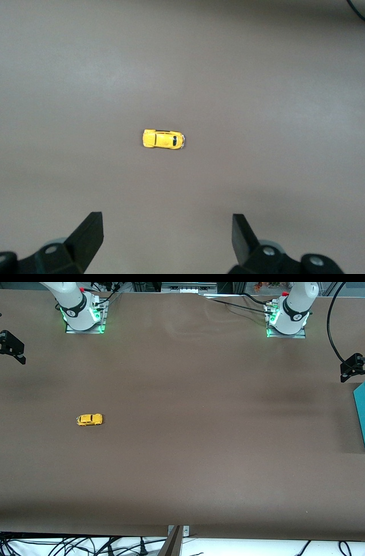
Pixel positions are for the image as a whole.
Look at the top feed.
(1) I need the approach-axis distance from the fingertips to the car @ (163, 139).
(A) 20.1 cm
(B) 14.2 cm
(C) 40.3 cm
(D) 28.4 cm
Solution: (C) 40.3 cm
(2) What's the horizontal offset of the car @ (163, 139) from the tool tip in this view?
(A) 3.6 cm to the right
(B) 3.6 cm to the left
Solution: (B) 3.6 cm to the left
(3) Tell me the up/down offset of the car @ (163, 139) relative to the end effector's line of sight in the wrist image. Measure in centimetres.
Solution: 0.9 cm up
